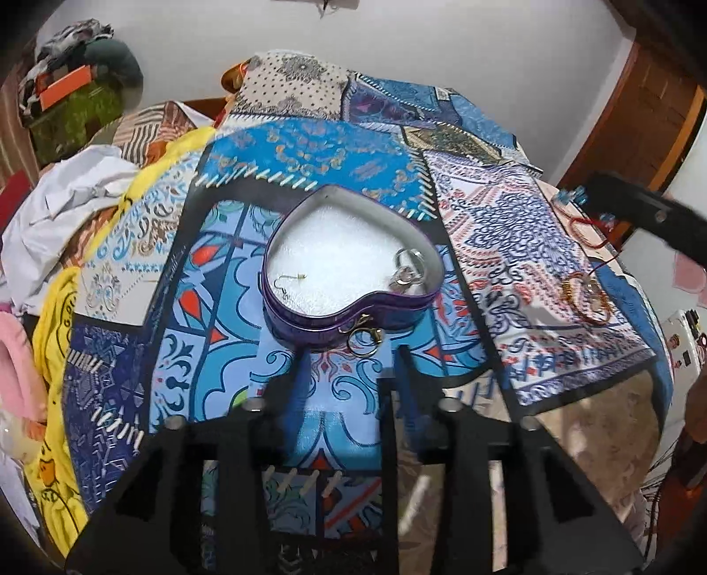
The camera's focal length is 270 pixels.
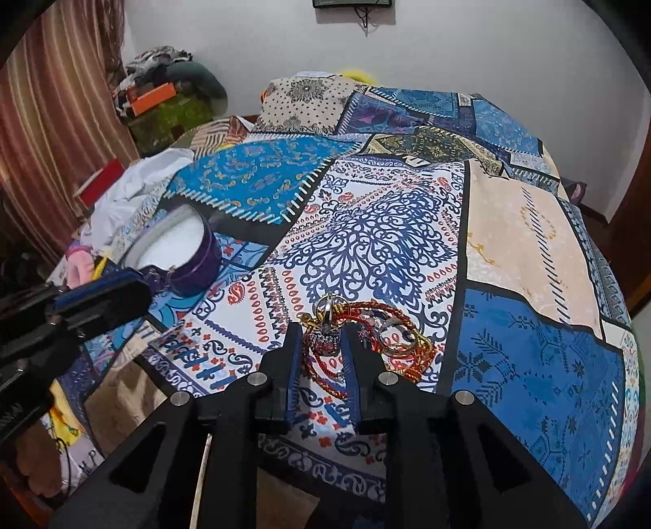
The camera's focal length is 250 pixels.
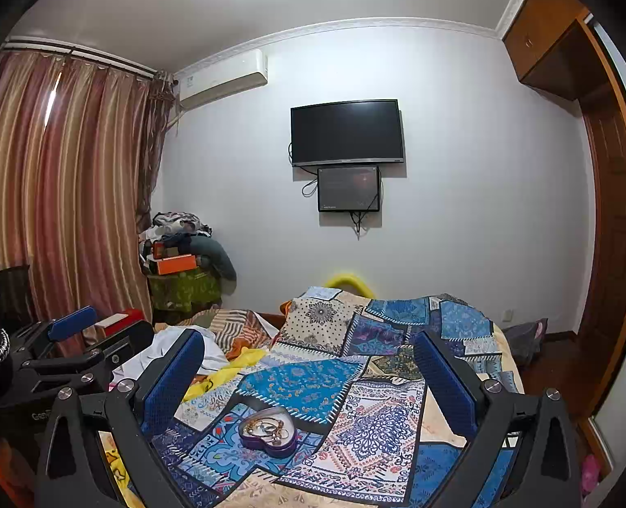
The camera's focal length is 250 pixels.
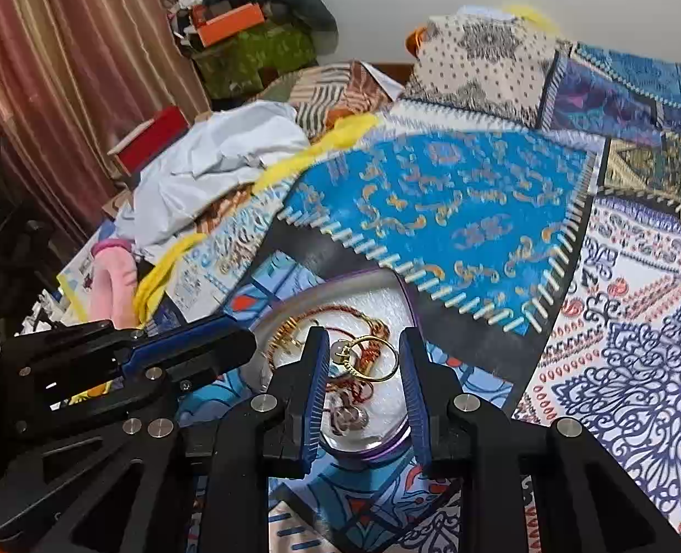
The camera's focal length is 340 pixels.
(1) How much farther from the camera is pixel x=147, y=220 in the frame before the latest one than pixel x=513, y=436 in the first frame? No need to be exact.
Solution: 1828 millimetres.
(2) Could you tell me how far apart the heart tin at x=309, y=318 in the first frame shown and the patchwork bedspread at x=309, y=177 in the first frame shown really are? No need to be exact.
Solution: Approximately 141 millimetres.
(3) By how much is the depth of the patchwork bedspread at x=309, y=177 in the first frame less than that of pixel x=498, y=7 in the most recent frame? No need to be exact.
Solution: 671 millimetres.
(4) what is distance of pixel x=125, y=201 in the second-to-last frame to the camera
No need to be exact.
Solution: Approximately 1544 millimetres.
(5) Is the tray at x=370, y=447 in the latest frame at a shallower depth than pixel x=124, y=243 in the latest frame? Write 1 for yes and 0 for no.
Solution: 1
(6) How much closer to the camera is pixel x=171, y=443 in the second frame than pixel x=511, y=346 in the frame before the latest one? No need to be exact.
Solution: 1137 millimetres.
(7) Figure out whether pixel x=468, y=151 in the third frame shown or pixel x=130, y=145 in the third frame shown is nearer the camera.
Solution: Pixel x=468, y=151 in the third frame shown.
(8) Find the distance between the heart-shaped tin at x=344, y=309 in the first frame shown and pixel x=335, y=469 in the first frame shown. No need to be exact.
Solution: Approximately 75 millimetres.
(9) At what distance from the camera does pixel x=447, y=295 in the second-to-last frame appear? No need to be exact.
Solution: Approximately 934 millimetres.
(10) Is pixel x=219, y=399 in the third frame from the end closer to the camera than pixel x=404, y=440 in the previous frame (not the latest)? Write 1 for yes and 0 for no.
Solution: 1
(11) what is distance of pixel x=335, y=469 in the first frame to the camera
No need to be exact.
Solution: Approximately 99 millimetres.
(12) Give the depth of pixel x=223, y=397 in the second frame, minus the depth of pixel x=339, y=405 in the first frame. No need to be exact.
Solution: -52 millimetres.
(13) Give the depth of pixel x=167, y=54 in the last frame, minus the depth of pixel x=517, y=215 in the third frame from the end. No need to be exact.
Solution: 1047 millimetres.
